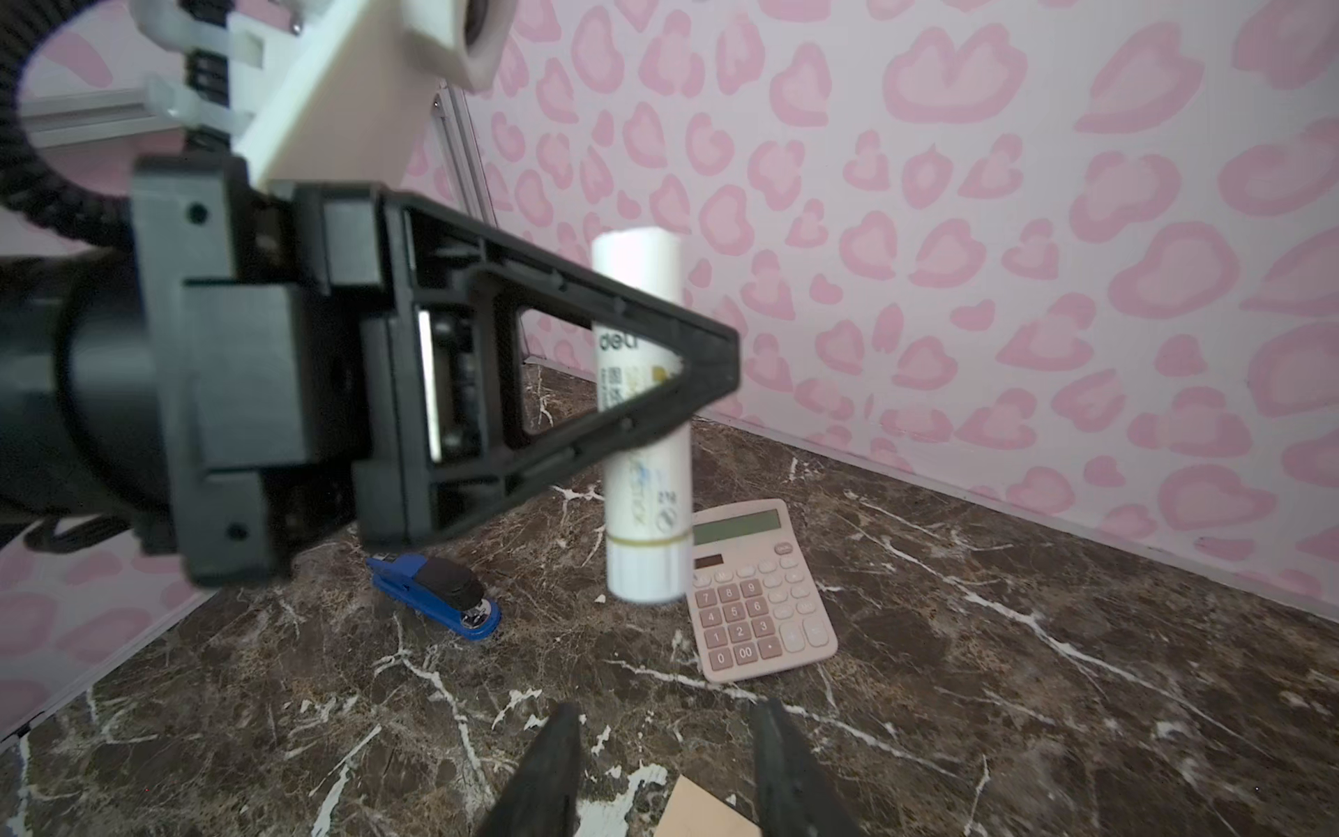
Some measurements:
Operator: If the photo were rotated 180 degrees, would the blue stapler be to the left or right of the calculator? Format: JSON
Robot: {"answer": "right"}
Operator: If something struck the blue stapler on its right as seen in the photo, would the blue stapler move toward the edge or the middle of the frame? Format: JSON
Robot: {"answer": "the edge"}
